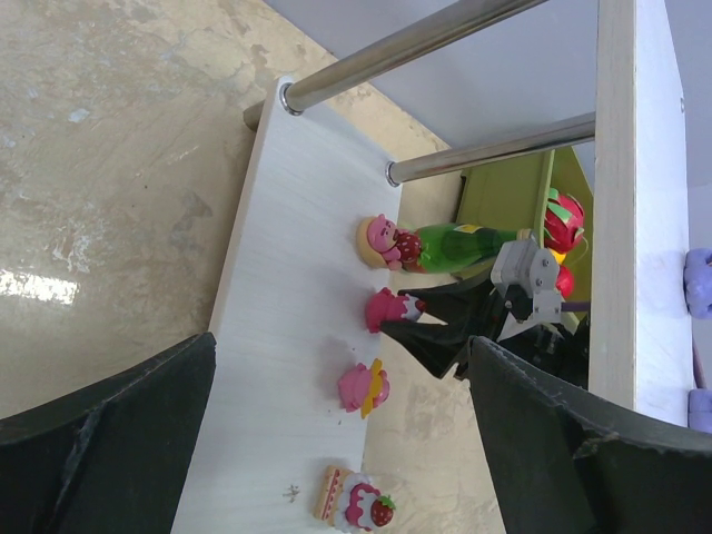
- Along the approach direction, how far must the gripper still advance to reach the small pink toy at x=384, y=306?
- 19.1 centimeters
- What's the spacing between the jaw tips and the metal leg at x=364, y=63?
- 28.2 centimeters
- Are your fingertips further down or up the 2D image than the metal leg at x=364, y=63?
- Down
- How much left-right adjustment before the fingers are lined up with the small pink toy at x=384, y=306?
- Right by 3.1 centimeters
